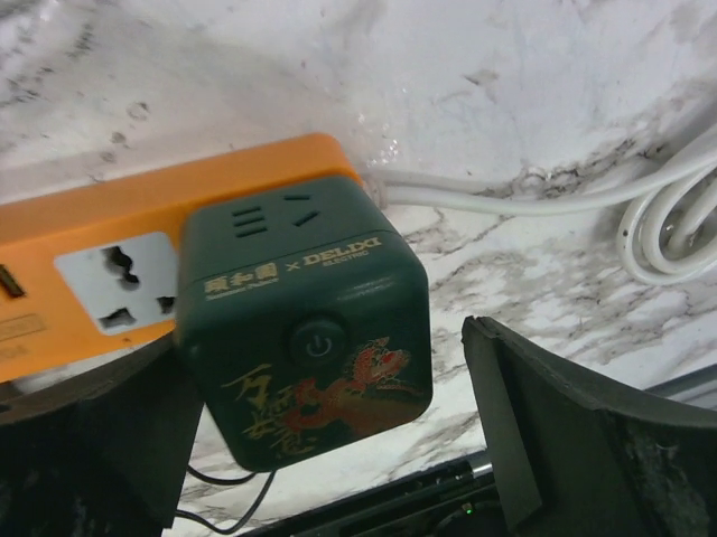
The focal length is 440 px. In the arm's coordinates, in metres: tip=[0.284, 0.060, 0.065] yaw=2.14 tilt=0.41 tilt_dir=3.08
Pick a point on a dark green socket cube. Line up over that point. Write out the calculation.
Dark green socket cube: at (303, 335)
Going straight down, the gripper lands at: (344, 329)
Gap right in the picture ~ -0.017 m
Gap up in the picture ~ 0.035 m
Picture right, in the arm's axes = (cos(yaw), sin(yaw)) = (cos(2.14), sin(2.14)) = (-0.539, 0.842)
Picture up, in the arm's axes = (-sin(yaw), cos(yaw)) = (-0.842, -0.539)
Move = gap right * picture right + gap up * picture up = -0.017 * (-0.539, 0.842) + 0.035 * (-0.842, -0.539) = (-0.020, -0.033) m
New position = tip + move = (0.284, 0.060) + (-0.020, -0.033) = (0.264, 0.027) m
Distance to move = sqrt((-0.020)**2 + (-0.033)**2) = 0.039 m
Lined up already (within 0.02 m)? 0.039 >= 0.02, so no
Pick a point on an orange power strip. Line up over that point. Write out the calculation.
Orange power strip: at (53, 234)
Going straight down, the gripper lands at: (344, 329)
Gap right in the picture ~ -0.082 m
Gap up in the picture ~ 0.039 m
Picture right, in the arm's axes = (cos(yaw), sin(yaw)) = (cos(2.14), sin(2.14)) = (-0.539, 0.842)
Picture up, in the arm's axes = (-sin(yaw), cos(yaw)) = (-0.842, -0.539)
Move = gap right * picture right + gap up * picture up = -0.082 * (-0.539, 0.842) + 0.039 * (-0.842, -0.539) = (0.011, -0.090) m
New position = tip + move = (0.284, 0.060) + (0.011, -0.090) = (0.295, -0.030) m
Distance to move = sqrt(0.011**2 + (-0.090)**2) = 0.091 m
Lined up already (within 0.02 m)? 0.091 >= 0.02, so no
